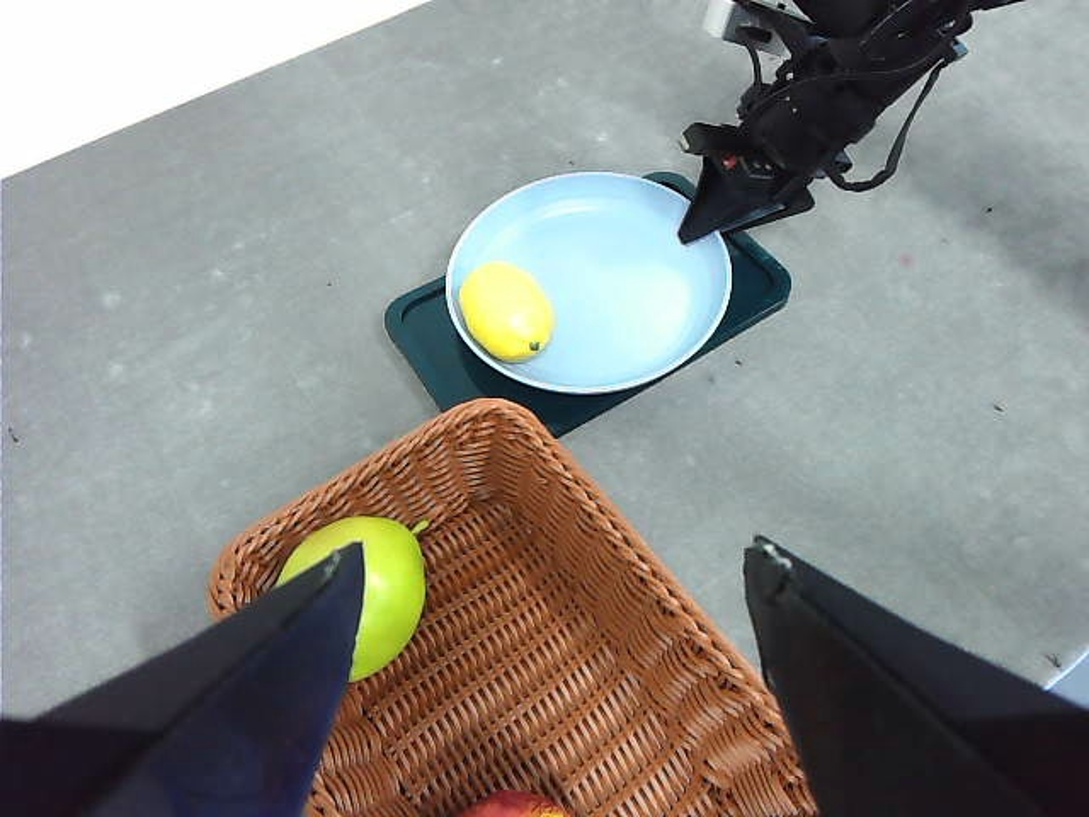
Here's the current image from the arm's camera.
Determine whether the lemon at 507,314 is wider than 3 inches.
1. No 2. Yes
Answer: 1. No
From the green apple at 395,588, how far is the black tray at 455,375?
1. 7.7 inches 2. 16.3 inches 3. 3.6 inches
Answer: 1. 7.7 inches
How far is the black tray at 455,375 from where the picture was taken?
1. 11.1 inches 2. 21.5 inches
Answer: 2. 21.5 inches
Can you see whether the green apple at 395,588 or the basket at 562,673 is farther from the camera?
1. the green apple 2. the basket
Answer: 1. the green apple
